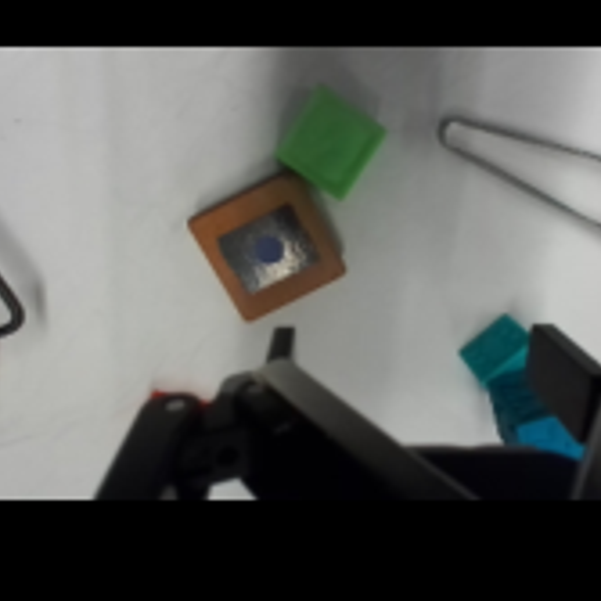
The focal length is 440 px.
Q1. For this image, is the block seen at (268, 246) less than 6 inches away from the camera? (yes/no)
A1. no

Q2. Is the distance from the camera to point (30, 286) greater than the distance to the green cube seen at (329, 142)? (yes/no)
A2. yes

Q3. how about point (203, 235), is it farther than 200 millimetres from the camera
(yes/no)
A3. yes

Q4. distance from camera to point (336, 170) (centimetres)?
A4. 29.1 centimetres

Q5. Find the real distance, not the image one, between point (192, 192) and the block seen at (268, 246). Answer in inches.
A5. 3.1 inches

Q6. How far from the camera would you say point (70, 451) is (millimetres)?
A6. 416 millimetres

